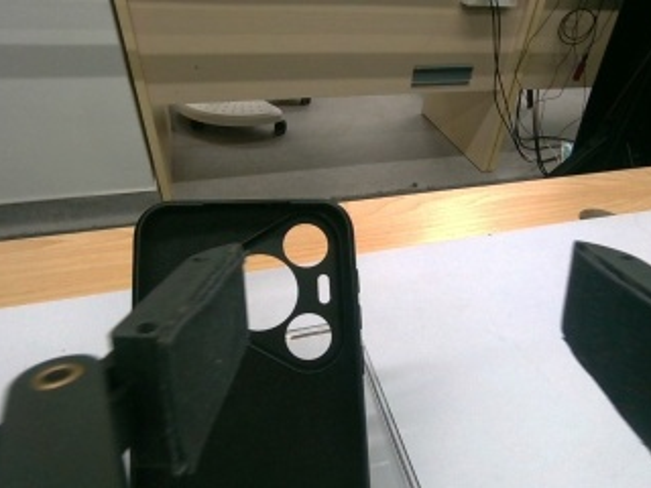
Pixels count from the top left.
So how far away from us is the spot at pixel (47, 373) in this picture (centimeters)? 6.5 cm or so.
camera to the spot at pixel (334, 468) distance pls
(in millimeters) Looks like 158 mm.
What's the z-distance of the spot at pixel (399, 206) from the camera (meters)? Roughly 0.408 m.
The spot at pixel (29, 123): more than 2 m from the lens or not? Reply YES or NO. NO
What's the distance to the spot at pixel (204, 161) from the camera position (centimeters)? The spot at pixel (204, 161) sits about 163.9 cm away.
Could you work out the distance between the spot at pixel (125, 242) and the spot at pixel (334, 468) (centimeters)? Estimated: 26.4 cm.
